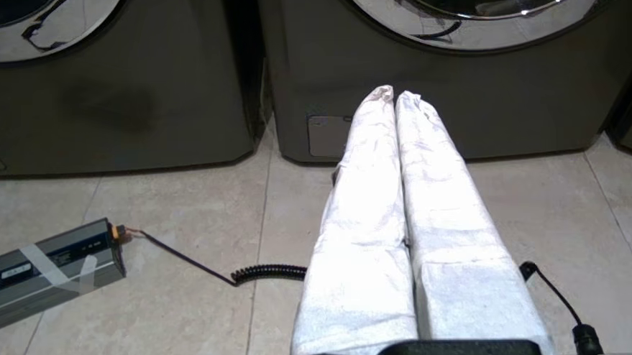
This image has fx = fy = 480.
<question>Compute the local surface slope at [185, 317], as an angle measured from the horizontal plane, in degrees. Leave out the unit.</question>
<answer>0</answer>
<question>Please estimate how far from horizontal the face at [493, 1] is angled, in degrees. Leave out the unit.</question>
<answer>68</answer>
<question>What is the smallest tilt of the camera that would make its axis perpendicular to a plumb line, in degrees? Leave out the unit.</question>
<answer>53</answer>
